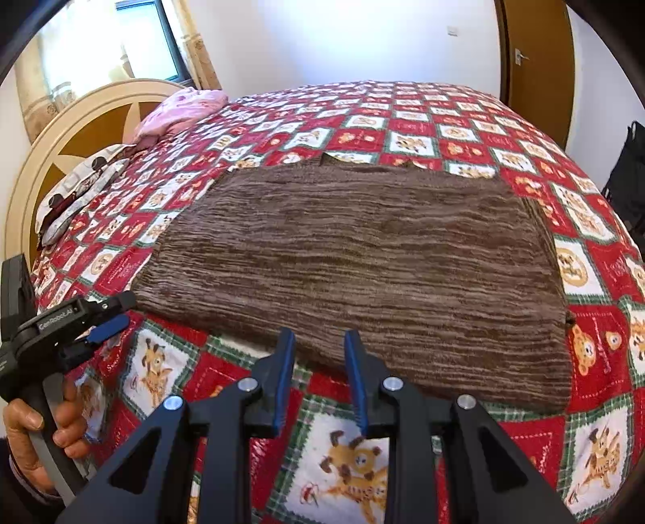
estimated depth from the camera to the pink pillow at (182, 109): 0.975 m.
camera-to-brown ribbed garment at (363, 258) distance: 0.200 m.
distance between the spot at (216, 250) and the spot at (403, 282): 0.180 m.
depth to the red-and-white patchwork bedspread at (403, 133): 0.383 m.
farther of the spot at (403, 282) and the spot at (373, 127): The spot at (373, 127).
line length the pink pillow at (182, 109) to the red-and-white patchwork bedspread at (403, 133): 1.248 m.
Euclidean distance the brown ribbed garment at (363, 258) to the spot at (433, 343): 0.089 m.
